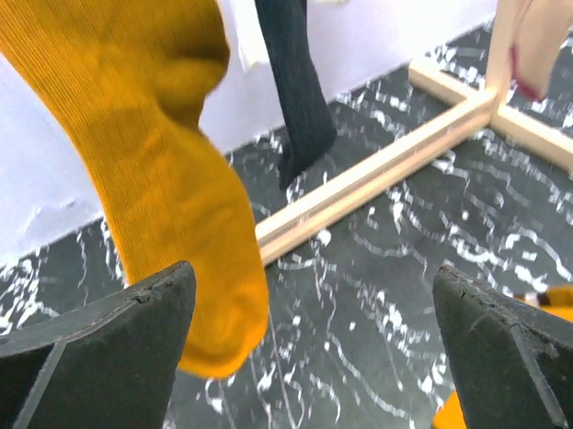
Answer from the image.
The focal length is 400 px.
> How far in the gripper's pointing direction does the mustard sock at <85, 52> lie beyond the fingertips?
5.8 centimetres
> Give the horizontal offset in the image from the fingertips to the mustard sock at <85, 52>.
8.3 centimetres left
